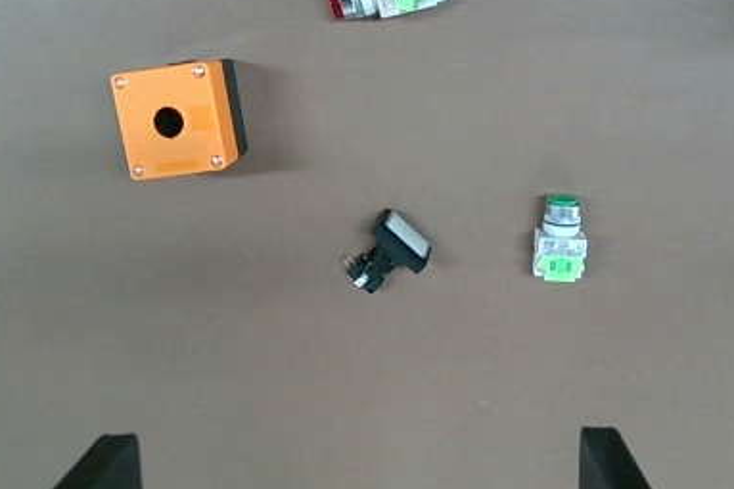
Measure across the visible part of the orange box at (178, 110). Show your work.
Actual size ~ 7.7 cm
Endpoints: (171, 66), (189, 174)
Apparent size = sqrt((189 - 171)**2 + (174 - 66)**2) = 109 px
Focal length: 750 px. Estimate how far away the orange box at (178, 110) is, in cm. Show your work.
Distance from the camera = focal length * actual size / apparent size = 750 * 7.7 / 109 = 53.0 cm
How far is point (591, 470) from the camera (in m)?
0.138
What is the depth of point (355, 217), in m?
0.597
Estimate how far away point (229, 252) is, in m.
0.607
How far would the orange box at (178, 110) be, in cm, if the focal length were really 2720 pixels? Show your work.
Distance from the camera = focal length * actual size / apparent size = 2720 * 7.7 / 109 = 192.1 cm
